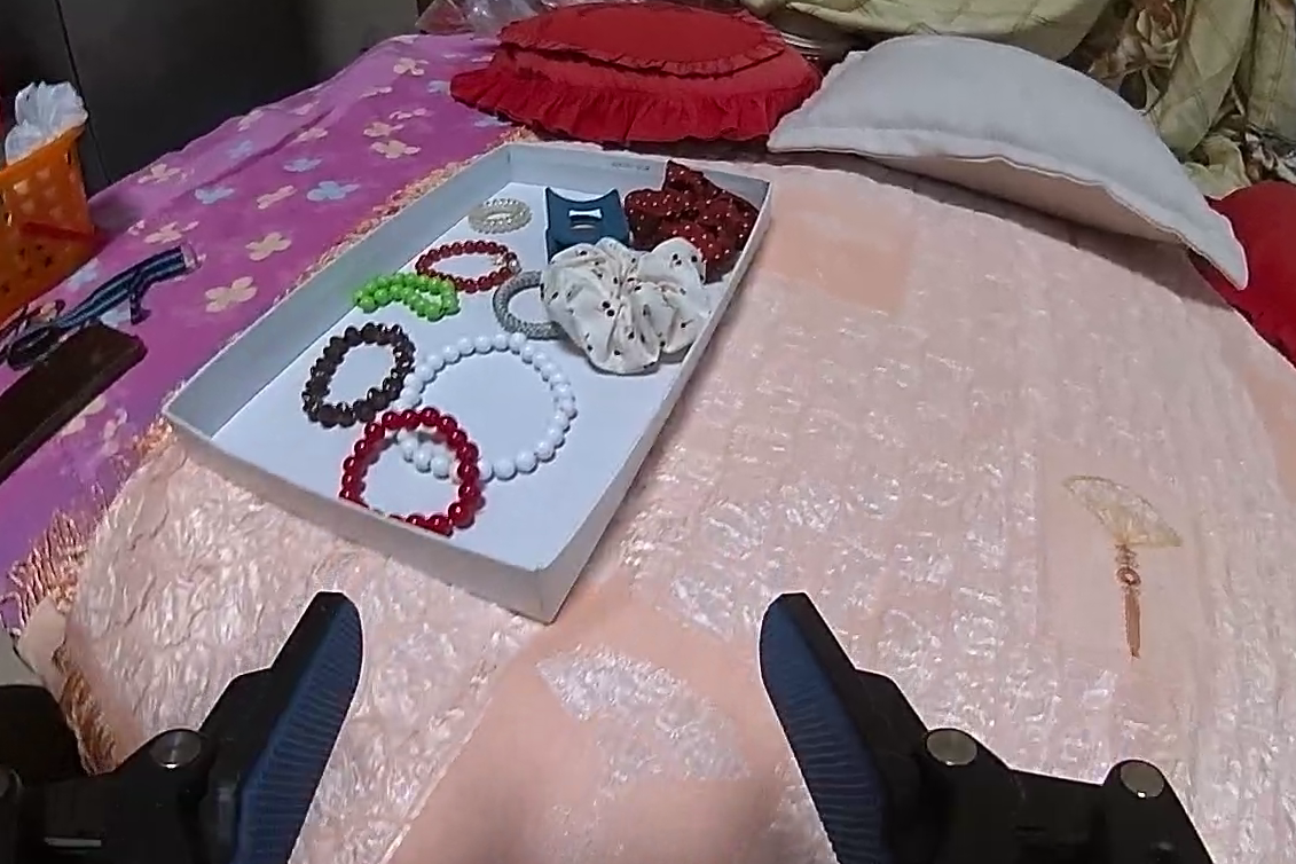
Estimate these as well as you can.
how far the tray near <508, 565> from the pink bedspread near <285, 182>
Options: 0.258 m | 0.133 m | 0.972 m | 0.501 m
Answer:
0.501 m
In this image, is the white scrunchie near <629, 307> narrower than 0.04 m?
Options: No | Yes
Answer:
No
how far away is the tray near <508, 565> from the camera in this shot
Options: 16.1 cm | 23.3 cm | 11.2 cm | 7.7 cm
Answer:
23.3 cm
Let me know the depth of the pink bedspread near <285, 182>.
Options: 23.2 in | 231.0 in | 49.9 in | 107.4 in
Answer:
23.2 in
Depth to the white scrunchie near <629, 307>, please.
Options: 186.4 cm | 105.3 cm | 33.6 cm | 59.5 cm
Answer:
33.6 cm
